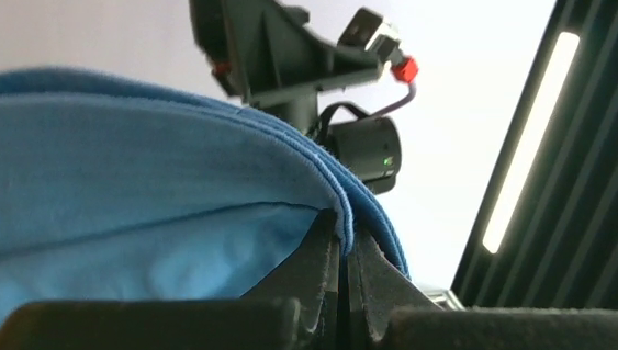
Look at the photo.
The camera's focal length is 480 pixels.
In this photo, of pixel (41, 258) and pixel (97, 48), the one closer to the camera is pixel (41, 258).
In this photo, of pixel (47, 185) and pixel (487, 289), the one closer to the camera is pixel (47, 185).
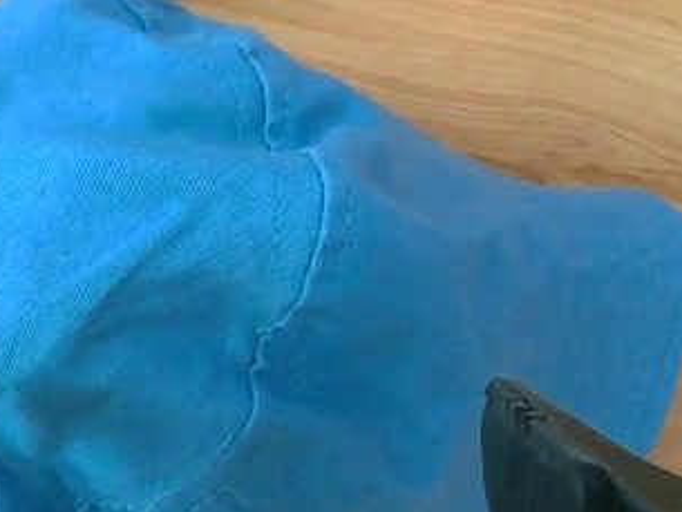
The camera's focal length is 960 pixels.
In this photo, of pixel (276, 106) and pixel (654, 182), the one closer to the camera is pixel (276, 106).
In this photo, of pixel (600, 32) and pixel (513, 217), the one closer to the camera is pixel (513, 217).
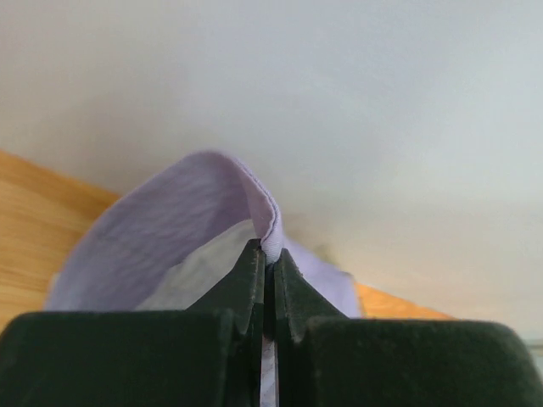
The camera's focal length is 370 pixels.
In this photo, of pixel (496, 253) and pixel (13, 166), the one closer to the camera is pixel (13, 166).
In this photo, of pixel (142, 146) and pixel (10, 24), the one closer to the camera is pixel (10, 24).
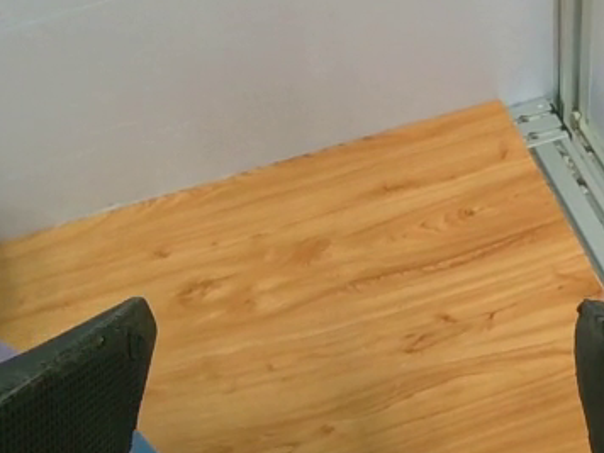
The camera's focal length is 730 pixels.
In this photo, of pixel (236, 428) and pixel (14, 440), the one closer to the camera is pixel (14, 440).
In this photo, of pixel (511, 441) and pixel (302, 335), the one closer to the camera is pixel (511, 441).
